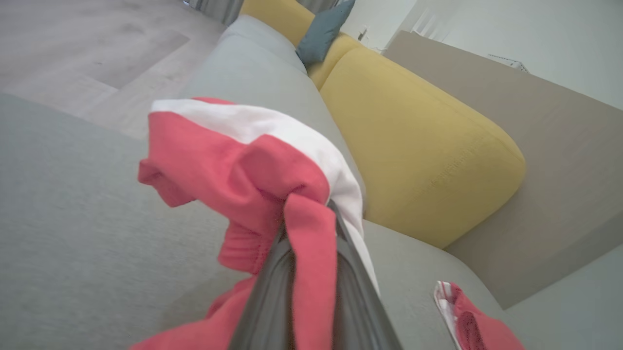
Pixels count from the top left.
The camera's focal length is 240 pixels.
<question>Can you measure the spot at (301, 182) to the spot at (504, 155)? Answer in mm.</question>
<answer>Roughly 696 millimeters.</answer>
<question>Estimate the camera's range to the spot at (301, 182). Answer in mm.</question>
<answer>Roughly 79 millimeters.</answer>
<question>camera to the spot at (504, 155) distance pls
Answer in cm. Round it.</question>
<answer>Roughly 58 centimeters.</answer>
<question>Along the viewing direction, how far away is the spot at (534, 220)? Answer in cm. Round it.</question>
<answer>Roughly 64 centimeters.</answer>
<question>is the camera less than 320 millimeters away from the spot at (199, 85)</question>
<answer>No.</answer>
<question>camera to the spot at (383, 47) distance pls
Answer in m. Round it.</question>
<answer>Roughly 1.65 meters.</answer>
